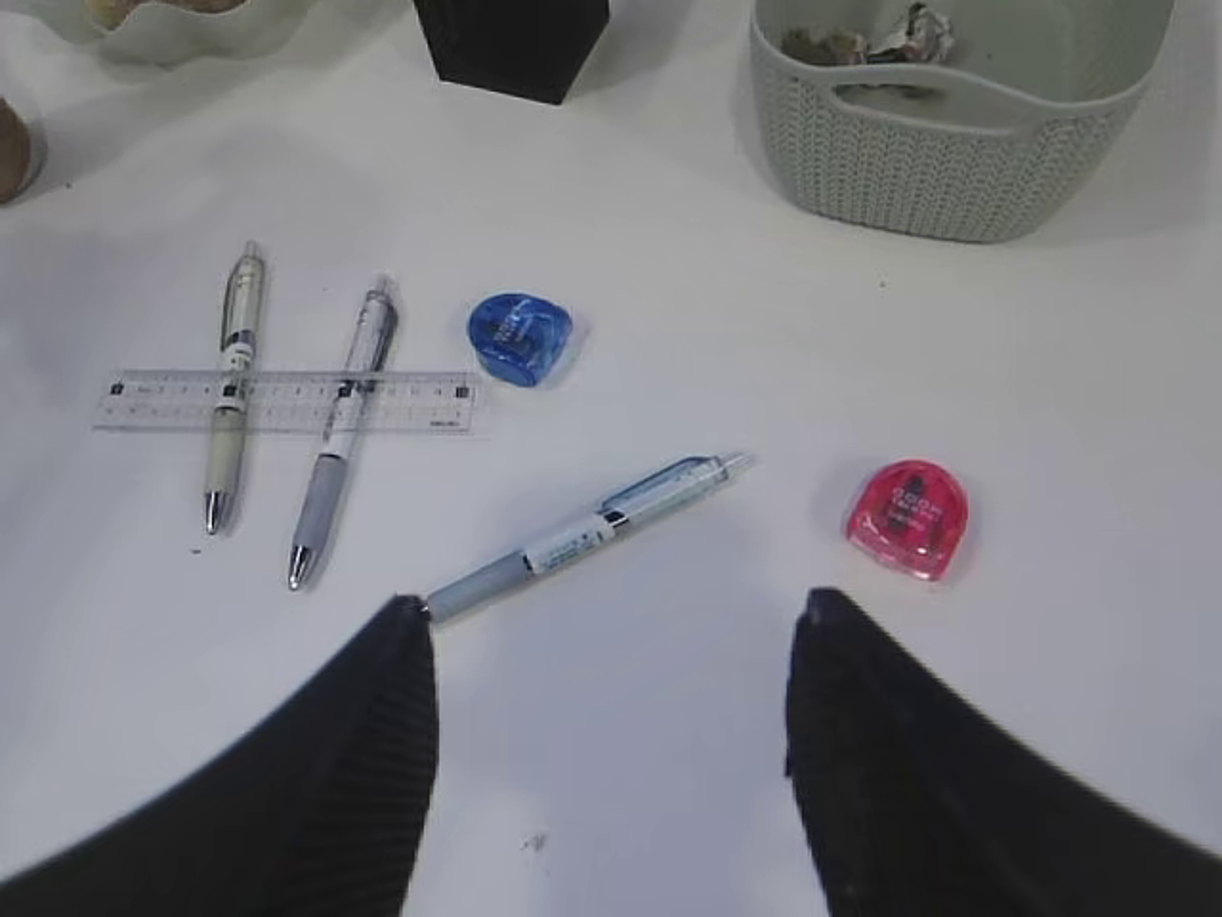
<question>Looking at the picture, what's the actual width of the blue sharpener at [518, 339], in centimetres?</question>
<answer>4.3 centimetres</answer>
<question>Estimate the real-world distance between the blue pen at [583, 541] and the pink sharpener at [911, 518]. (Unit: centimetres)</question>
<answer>11.9 centimetres</answer>
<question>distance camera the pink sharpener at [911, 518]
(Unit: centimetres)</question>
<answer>33.3 centimetres</answer>
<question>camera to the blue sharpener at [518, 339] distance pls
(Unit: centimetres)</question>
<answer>38.8 centimetres</answer>
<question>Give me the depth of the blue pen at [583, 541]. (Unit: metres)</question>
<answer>0.350 metres</answer>
